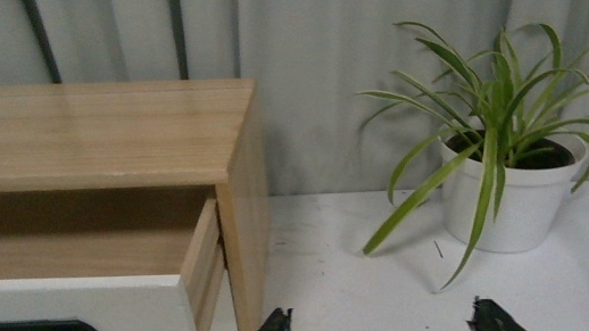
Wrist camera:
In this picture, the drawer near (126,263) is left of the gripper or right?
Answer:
left
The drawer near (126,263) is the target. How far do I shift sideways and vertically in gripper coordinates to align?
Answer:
17.1 centimeters left, 15.0 centimeters down
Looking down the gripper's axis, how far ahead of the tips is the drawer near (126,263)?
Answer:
22.1 centimeters
